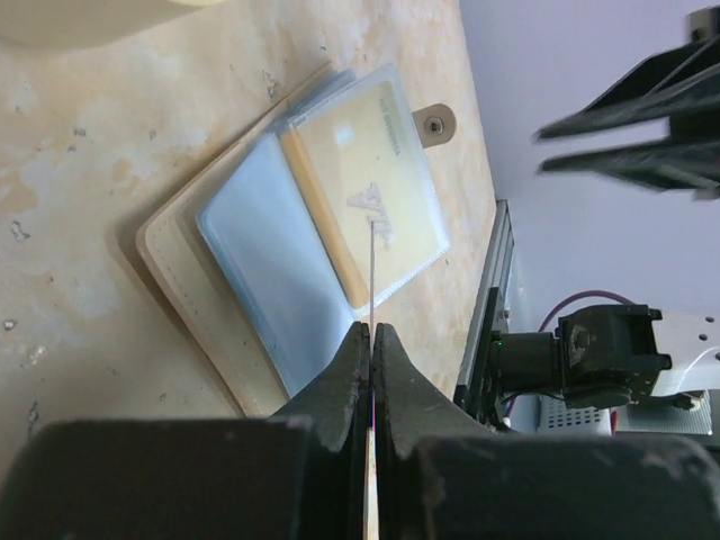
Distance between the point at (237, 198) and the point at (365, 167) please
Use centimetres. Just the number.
7.3
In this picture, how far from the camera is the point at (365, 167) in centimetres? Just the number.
20.5
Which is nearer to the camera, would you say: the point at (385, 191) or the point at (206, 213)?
point at (206, 213)
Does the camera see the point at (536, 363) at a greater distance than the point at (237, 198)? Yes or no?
yes
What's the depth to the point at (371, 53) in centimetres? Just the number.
28.9
